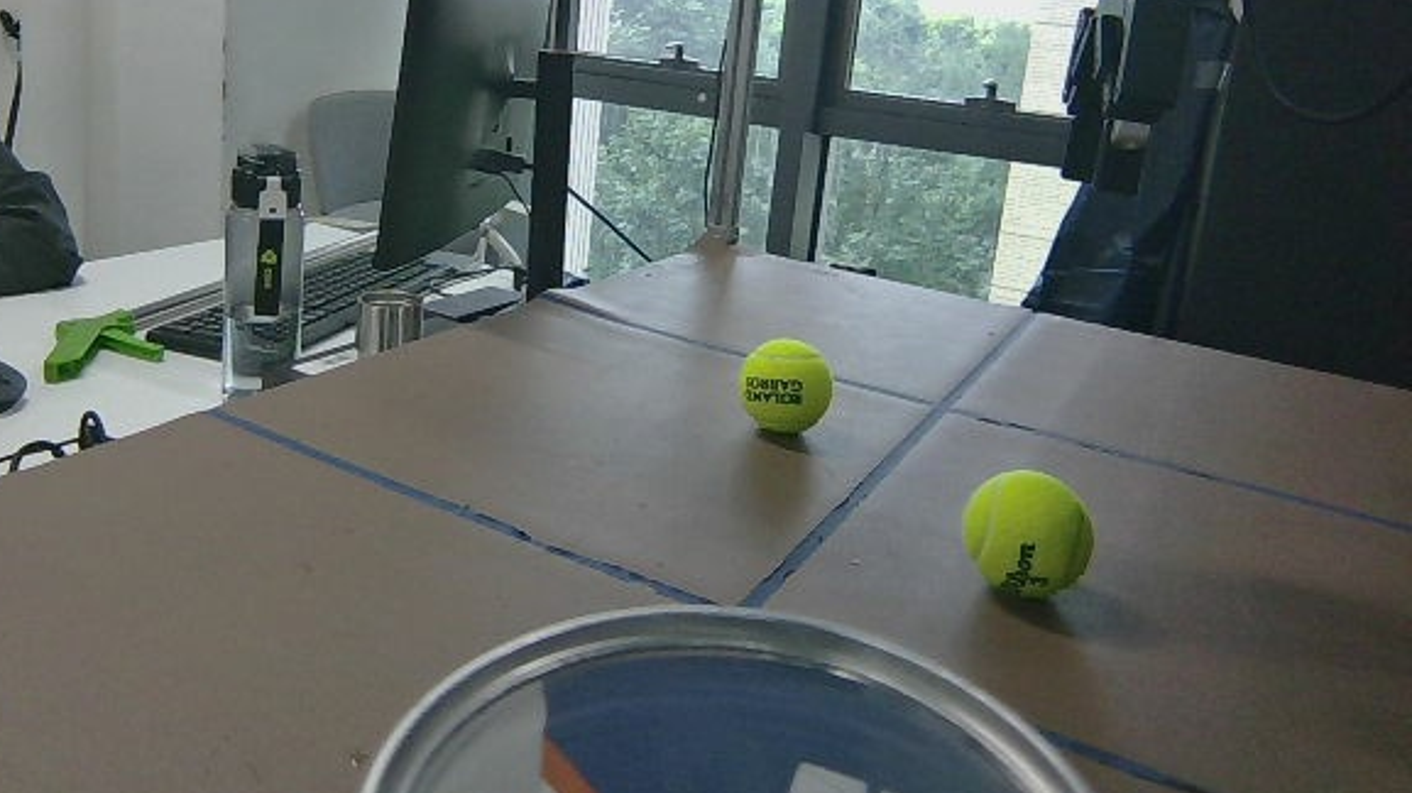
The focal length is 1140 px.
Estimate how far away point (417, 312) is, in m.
1.016
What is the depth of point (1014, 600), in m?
0.622
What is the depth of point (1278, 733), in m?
0.523
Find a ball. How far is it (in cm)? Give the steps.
Location: (1024, 522)
Endpoints: (965, 534), (1092, 534)
Apparent size = 1092 - 965 = 127 px
True size ≈ 6.6 cm
Distance from the camera = focal length × true size / apparent size = 1140 × 6.6 / 127 = 59.2 cm
